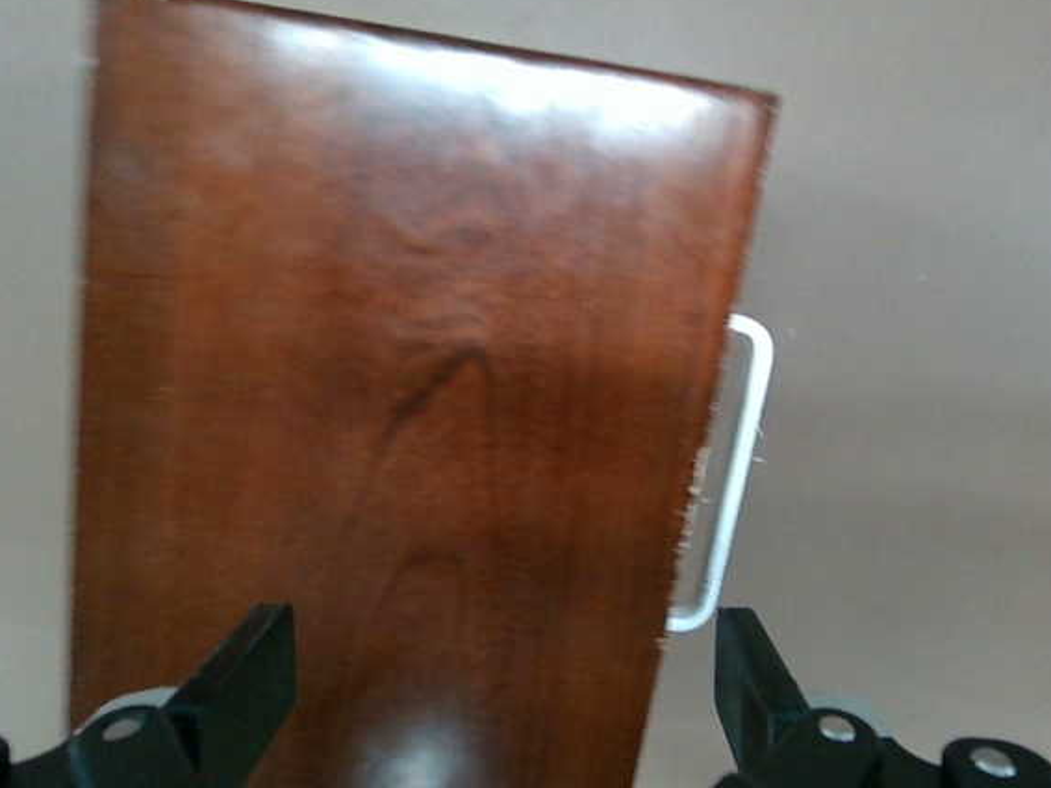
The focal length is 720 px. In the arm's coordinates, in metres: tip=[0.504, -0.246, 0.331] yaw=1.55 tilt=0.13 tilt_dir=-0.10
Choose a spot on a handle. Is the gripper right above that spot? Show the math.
Handle: at (753, 332)
Where the gripper would land: (528, 432)
Error right in the picture ≈ 0.105 m
Error up in the picture ≈ 0.028 m
Picture right, in the arm's axes = (cos(yaw), sin(yaw)) = (cos(1.55), sin(1.55)) = (0.021, 1.000)
Picture up, in the arm's axes = (-sin(yaw), cos(yaw)) = (-1.000, 0.021)
Move = error right × picture right + error up × picture up = 0.105 × (0.021, 1.000) + 0.028 × (-1.000, 0.021) = (-0.026, 0.106) m
Goal = tip + move = (0.504, -0.246) + (-0.026, 0.106) = (0.478, -0.140) m
Distance to move = √((-0.026)² + 0.106²) = 0.109 m
Lined up (within 0.02 m)? 0.109 ≥ 0.02, so no
